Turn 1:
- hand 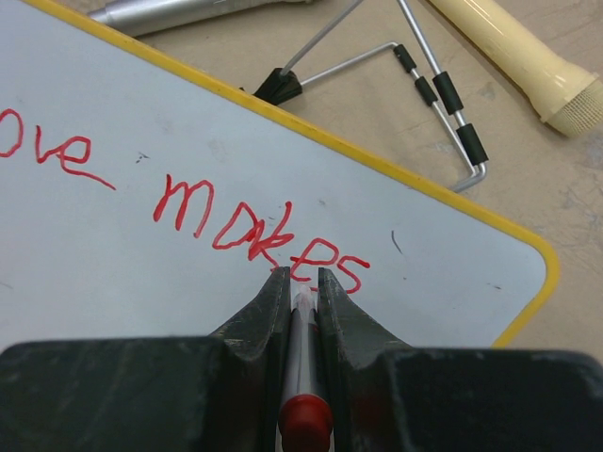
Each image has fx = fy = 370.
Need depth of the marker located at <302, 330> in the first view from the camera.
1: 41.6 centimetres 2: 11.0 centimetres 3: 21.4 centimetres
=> 2: 11.0 centimetres
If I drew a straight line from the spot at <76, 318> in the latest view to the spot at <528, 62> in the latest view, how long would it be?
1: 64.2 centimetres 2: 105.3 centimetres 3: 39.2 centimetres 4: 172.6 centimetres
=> 3: 39.2 centimetres
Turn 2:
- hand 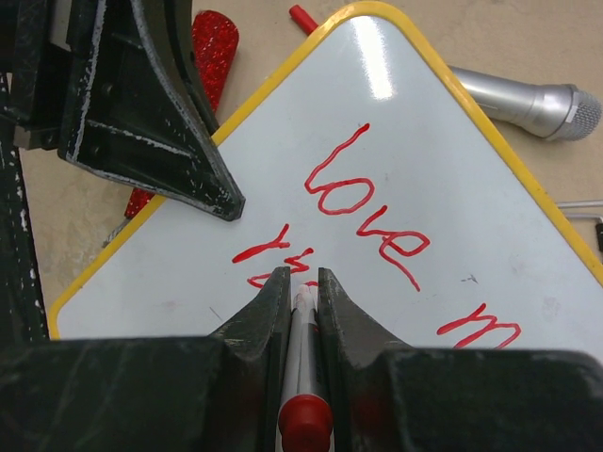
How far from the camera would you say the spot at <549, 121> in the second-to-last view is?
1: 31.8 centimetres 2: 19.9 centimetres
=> 1: 31.8 centimetres
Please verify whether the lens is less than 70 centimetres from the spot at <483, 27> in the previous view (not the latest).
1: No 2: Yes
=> 2: Yes
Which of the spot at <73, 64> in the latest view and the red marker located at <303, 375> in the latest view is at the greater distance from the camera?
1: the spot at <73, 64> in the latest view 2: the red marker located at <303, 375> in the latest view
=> 1: the spot at <73, 64> in the latest view
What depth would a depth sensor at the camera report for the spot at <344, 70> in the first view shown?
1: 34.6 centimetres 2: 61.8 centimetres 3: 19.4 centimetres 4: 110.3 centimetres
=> 1: 34.6 centimetres
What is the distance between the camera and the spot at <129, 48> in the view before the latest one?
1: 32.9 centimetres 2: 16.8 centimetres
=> 2: 16.8 centimetres
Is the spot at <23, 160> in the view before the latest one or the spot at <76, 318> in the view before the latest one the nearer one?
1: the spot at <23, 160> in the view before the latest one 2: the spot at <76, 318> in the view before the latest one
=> 1: the spot at <23, 160> in the view before the latest one
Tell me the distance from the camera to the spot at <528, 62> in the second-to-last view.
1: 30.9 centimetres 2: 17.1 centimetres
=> 1: 30.9 centimetres
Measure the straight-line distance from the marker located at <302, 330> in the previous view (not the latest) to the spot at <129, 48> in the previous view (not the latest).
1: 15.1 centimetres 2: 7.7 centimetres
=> 1: 15.1 centimetres
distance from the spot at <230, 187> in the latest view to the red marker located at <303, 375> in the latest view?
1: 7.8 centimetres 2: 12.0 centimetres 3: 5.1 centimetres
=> 2: 12.0 centimetres
